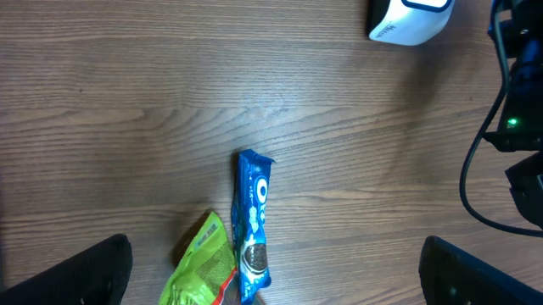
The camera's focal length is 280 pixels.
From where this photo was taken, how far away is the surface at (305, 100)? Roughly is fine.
I'd say 38 centimetres.
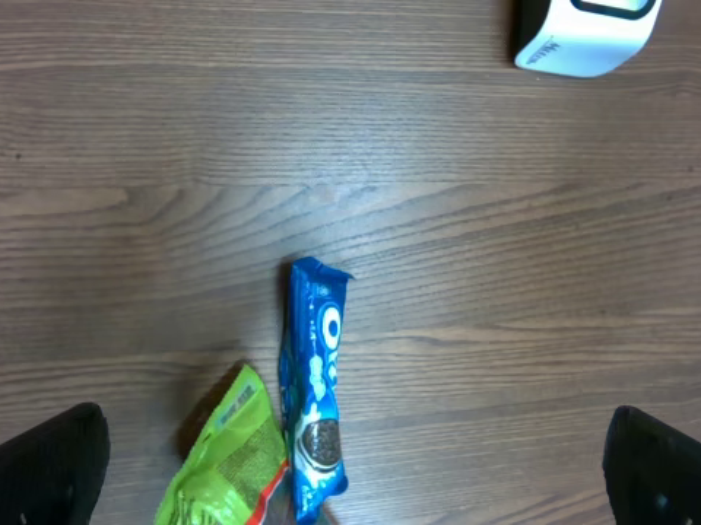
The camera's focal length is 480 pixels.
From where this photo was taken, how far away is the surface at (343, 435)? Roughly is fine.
I'd say 39 centimetres.
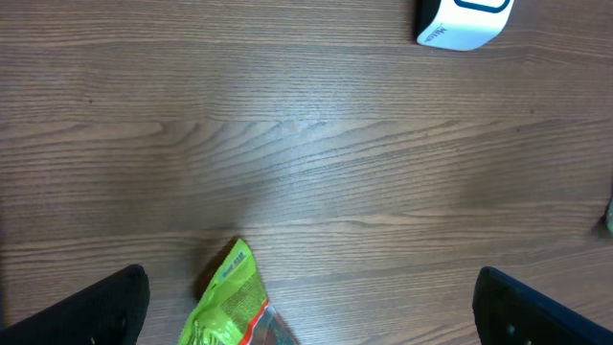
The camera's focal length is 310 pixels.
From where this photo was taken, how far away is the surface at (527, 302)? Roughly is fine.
I'd say 7 centimetres.
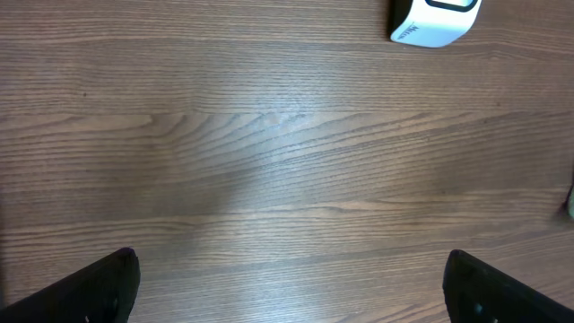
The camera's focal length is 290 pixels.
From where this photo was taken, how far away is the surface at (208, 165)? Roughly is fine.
I'd say 36 centimetres.
